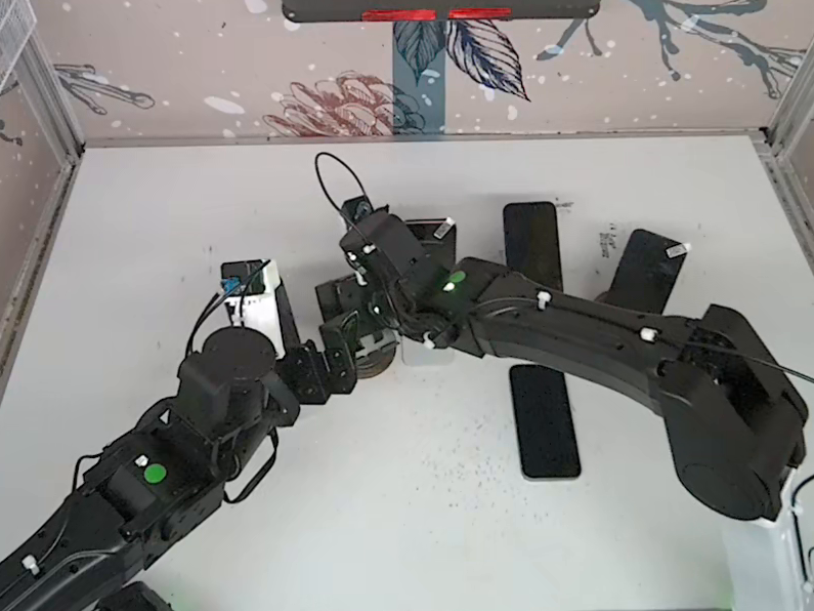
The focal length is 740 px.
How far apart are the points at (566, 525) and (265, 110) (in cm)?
76.8
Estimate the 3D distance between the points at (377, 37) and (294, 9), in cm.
22.6
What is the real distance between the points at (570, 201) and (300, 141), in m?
0.458
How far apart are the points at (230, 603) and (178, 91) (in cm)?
75.1
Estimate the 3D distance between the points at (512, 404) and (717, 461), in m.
0.439
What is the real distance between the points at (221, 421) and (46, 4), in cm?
77.6
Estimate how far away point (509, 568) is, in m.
0.830
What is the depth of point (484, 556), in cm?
83.6
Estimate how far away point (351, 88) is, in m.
1.211
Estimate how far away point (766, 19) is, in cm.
110.2
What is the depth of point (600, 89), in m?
1.220
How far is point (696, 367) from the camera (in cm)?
54.3
